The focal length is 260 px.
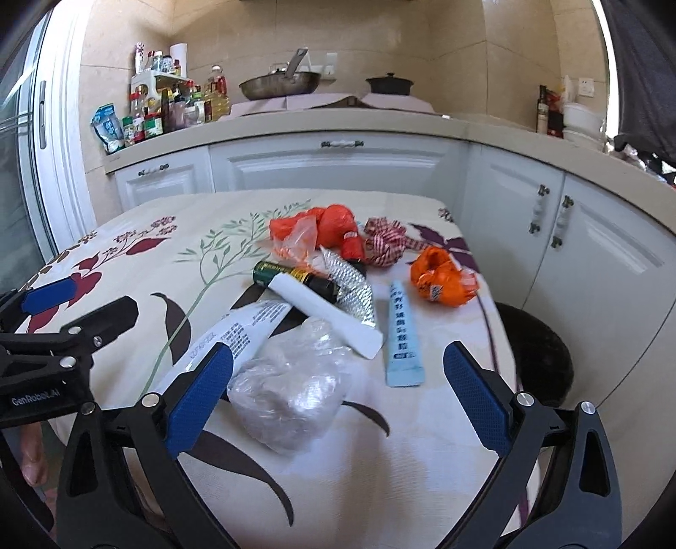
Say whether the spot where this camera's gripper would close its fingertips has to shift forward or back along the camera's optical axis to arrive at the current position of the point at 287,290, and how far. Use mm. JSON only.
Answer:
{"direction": "forward", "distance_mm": 63}

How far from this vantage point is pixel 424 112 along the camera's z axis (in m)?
0.70

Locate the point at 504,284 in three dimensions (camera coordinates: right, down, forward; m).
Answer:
(0.468, 0.035, 0.632)

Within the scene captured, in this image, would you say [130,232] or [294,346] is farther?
[130,232]

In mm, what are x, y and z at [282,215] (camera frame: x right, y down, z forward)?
(-87, -89, 393)

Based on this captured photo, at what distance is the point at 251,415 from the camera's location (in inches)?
4.11

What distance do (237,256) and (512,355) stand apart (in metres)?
0.29

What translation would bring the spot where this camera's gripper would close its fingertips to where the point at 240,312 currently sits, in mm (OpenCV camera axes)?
(-65, -10, 31)

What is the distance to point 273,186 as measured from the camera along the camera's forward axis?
729 mm

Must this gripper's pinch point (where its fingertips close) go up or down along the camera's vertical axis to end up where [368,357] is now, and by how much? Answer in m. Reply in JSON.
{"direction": "down", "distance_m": 0.019}

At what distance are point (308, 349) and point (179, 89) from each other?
123.5 centimetres

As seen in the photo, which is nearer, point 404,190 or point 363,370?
point 363,370

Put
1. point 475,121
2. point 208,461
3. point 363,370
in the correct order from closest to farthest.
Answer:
point 208,461
point 363,370
point 475,121

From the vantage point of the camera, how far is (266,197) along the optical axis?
483mm

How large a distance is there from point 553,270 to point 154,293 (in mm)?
707

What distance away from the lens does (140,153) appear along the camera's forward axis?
581 mm

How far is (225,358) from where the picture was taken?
4.19 inches

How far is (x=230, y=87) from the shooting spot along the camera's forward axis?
37.64 inches

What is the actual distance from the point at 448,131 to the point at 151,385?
2.854 feet

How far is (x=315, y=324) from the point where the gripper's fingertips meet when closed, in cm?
1.7

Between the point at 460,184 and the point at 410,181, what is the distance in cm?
18.6

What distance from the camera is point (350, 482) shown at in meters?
0.10

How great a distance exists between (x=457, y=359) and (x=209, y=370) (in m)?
0.10

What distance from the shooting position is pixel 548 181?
417mm

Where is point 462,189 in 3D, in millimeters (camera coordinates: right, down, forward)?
(420, -284, 789)

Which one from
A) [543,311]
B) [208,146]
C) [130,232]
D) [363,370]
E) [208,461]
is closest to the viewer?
[208,461]

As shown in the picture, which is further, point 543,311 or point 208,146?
point 208,146
